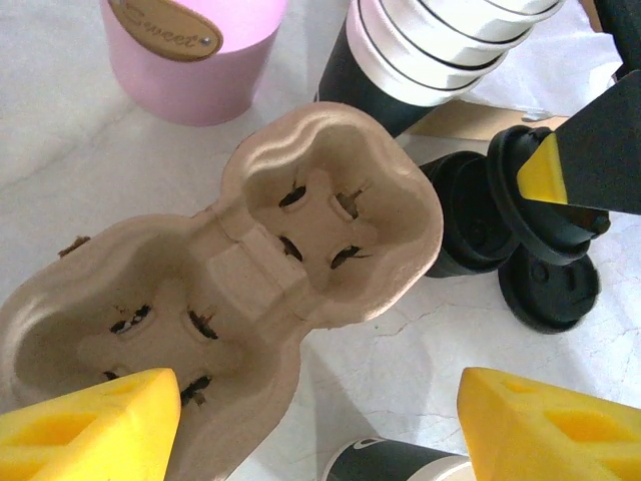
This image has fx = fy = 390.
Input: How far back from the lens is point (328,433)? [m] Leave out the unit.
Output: 0.252
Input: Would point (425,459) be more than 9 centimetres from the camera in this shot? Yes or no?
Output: yes
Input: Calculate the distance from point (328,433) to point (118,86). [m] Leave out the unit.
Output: 0.267
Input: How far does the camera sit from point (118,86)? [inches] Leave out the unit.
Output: 10.3
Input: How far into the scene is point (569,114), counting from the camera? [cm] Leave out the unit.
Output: 33.0
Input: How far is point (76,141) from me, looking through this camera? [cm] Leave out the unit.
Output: 24.4
